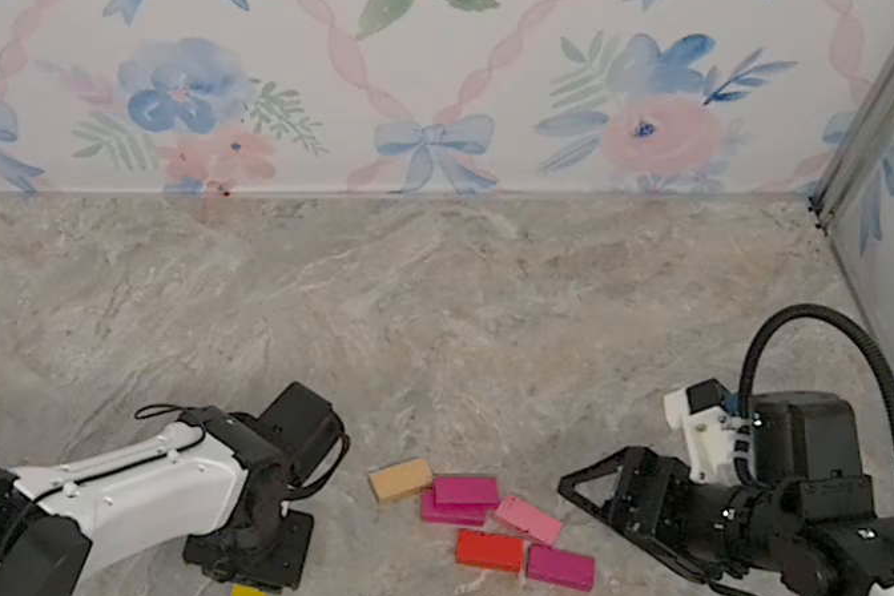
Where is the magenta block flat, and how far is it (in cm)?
(547, 562), 93.5 cm
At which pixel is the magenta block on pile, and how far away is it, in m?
(468, 499), 0.963 m
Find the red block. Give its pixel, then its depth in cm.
(480, 548), 94.6 cm
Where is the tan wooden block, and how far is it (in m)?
(395, 480), 0.986 m
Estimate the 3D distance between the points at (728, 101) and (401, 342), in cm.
48.4
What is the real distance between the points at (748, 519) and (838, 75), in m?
0.662
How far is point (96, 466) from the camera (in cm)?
57.5
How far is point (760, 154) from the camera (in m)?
1.227
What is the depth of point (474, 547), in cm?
94.7
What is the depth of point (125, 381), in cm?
106.9
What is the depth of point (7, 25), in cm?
108.6
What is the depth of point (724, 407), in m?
0.782
